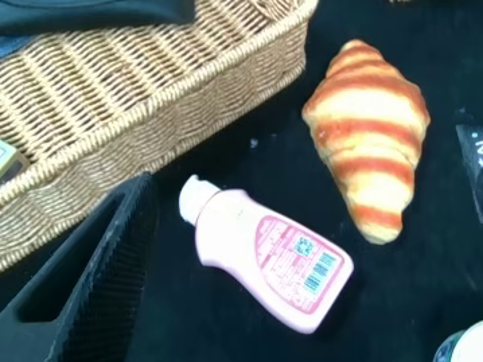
In this frame rotated by 180 degrees, is the croissant to the left or right of the pink bottle at pixel 292,268?
=> left
Imagine showing someone this image flipped left-to-right; which object would they see farther left, the croissant or the pink bottle at pixel 292,268?
=> the croissant
If y grows downward from the top of the photo, does the pink bottle at pixel 292,268 have a smaller y than the croissant?
=> no
